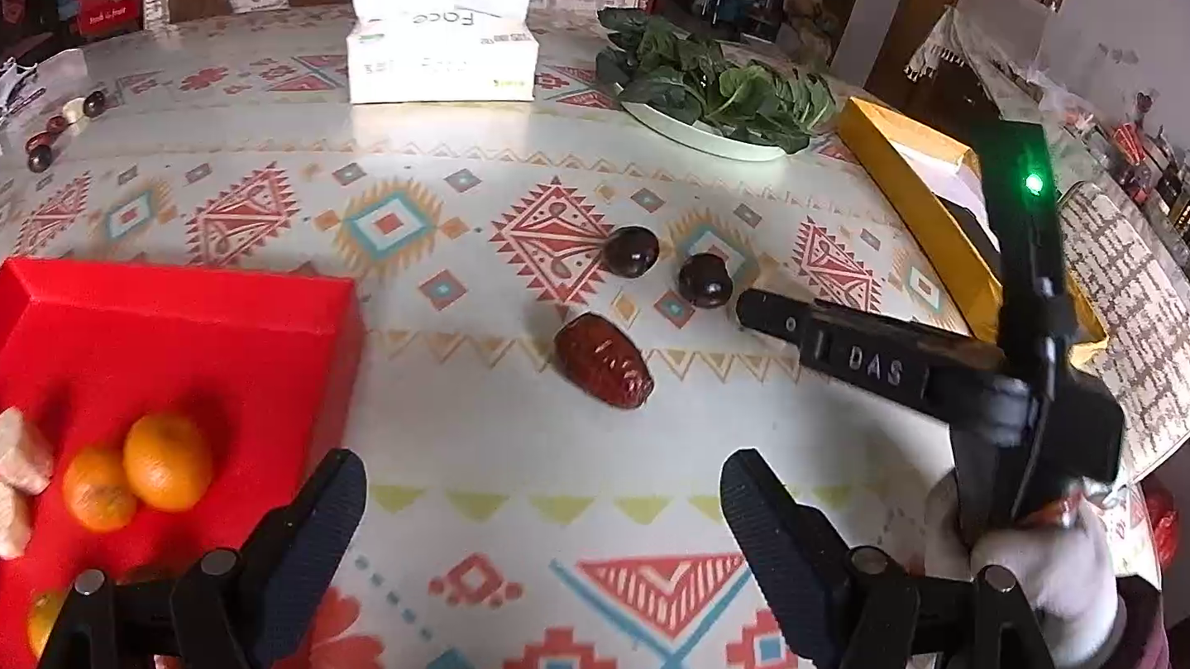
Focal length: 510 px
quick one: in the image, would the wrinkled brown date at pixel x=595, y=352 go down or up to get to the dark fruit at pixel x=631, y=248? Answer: Up.
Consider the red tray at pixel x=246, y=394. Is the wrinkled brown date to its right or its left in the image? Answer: Right.
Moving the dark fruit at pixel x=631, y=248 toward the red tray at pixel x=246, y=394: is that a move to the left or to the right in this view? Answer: Left.
